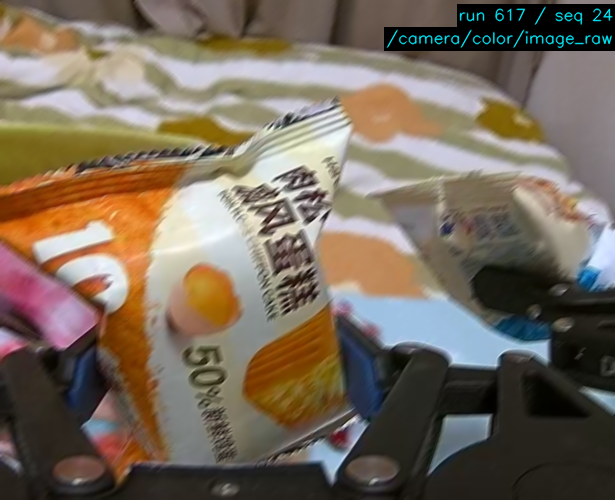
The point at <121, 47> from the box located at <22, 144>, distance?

85.9 centimeters

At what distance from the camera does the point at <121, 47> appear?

108.1 centimeters

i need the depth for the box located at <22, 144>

35.6 centimeters

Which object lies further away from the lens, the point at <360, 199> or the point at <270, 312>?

the point at <360, 199>

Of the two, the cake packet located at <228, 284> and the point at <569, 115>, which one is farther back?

the point at <569, 115>

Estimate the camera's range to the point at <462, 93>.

117.1 centimeters

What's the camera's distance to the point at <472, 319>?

45.9 centimeters

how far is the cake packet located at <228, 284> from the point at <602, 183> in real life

126.7 centimeters

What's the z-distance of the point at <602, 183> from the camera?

109.6 centimeters

